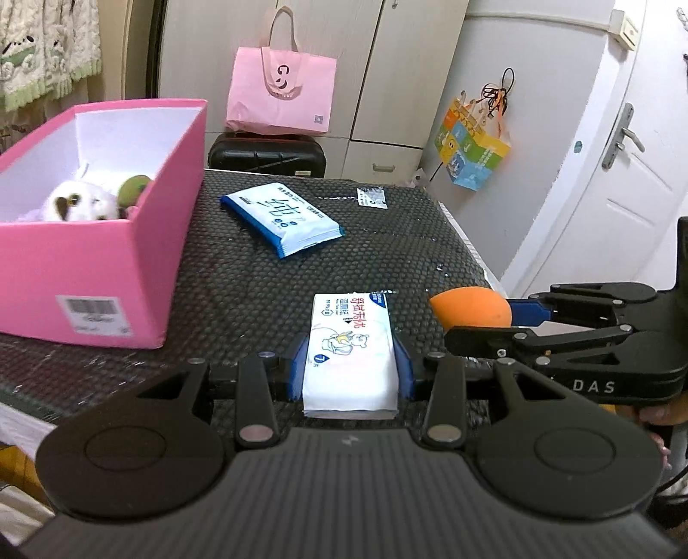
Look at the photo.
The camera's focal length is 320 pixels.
What distance separates the larger blue-and-white wipes pack located at (x=281, y=216) from the camera in cm?
Answer: Approx. 32.9 cm
the spot at pixel (x=317, y=93) vs the black table located at (x=257, y=275), which is further away
Answer: The spot at pixel (x=317, y=93)
Under 200 cm from the camera, the black case located at (x=266, y=156)? (Y/N)
Answer: Y
What's the depth of the spot at pixel (x=339, y=202) in this frame in cm?
Answer: Approx. 41.6 cm
How far is the small sachet located at (x=372, y=198) from where the picture was taken in cm?
Answer: Approx. 43.8 cm
The small white tissue pack located at (x=349, y=350) is less than 20 cm from camera, true? (Y/N)
Answer: Y
